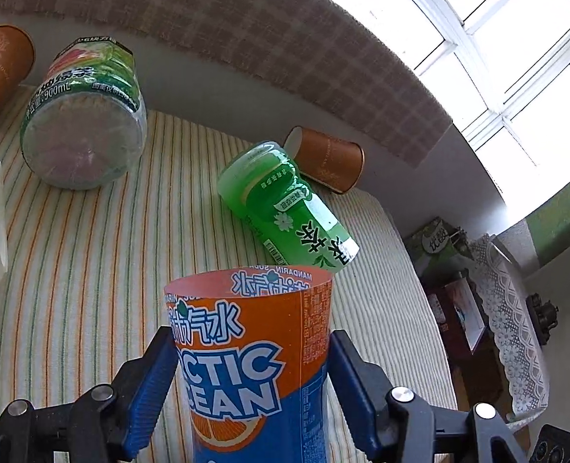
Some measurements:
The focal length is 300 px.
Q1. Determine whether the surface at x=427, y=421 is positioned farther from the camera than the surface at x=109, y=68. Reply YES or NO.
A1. NO

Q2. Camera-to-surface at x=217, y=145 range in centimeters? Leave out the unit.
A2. 31

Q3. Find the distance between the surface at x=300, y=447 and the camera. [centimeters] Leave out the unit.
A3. 9

